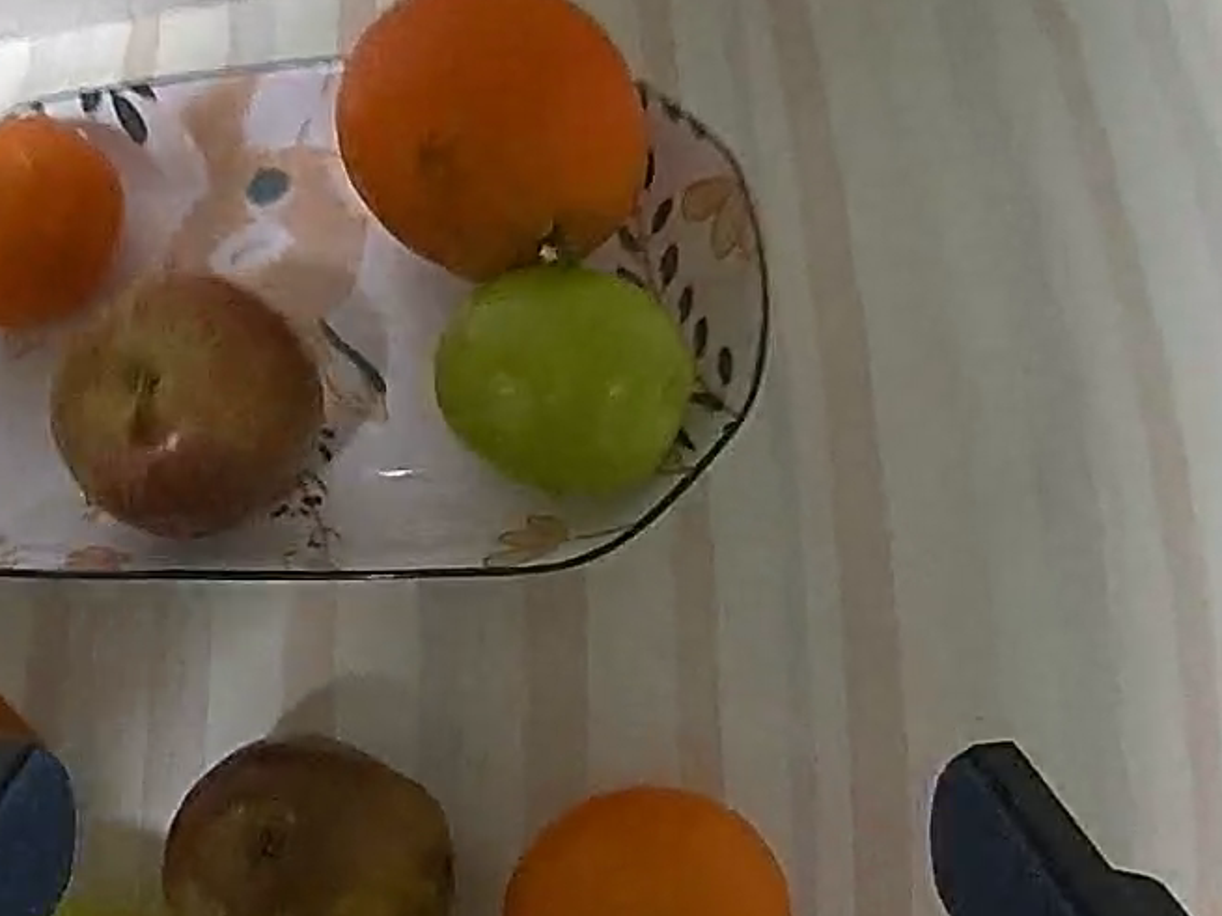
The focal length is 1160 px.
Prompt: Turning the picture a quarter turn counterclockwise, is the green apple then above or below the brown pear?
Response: above

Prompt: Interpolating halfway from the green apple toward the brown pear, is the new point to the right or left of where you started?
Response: left

